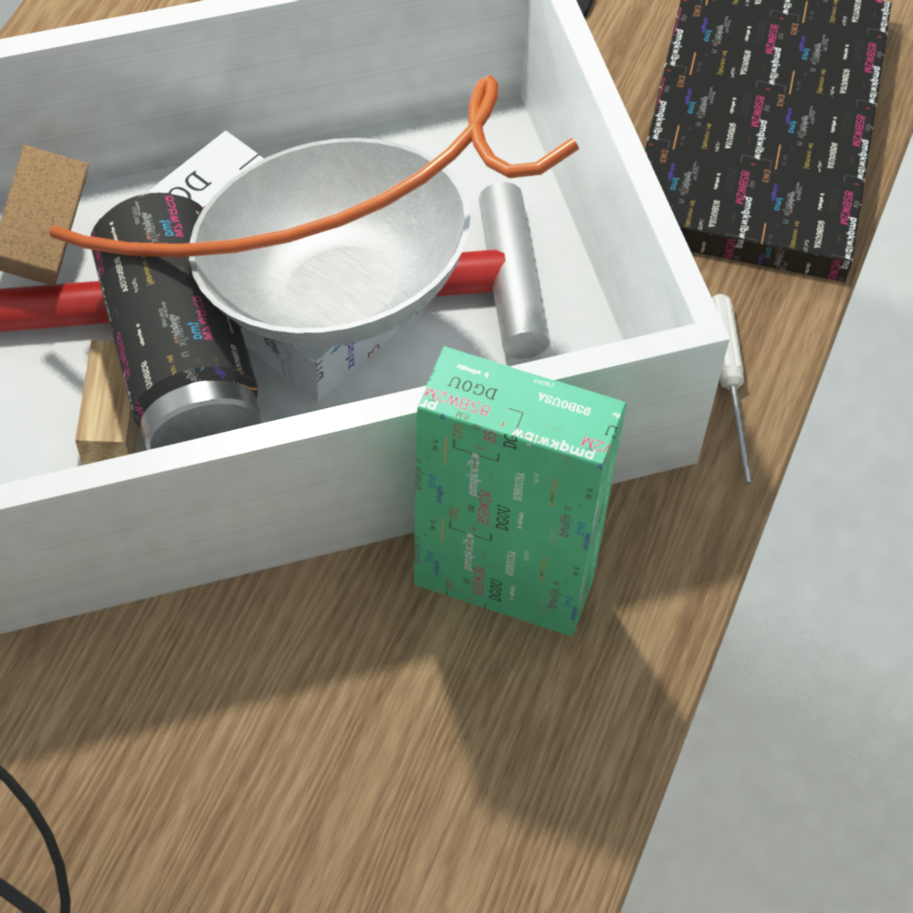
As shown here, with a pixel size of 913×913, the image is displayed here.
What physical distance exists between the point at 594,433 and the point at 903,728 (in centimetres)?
95.0

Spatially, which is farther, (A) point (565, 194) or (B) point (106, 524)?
(A) point (565, 194)

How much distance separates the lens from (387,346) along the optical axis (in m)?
1.078

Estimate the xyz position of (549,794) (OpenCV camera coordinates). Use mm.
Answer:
(47, 170, 939)

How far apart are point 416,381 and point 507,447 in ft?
0.722

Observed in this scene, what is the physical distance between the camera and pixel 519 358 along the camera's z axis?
1.075m

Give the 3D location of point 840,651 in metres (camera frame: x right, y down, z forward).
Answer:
(0.357, 0.181, 1.735)

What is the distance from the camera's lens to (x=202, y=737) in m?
0.951

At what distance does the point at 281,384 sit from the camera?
1.062 meters

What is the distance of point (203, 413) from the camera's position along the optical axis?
3.117 feet

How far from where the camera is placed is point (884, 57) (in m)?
1.213

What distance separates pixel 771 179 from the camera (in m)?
1.128

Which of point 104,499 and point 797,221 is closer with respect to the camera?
point 104,499

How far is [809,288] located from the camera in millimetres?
1112

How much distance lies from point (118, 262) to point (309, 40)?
19.5 centimetres

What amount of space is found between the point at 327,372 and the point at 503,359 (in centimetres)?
10.5

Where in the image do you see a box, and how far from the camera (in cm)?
[511, 488], 88.3 cm

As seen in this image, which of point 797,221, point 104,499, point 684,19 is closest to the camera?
point 104,499
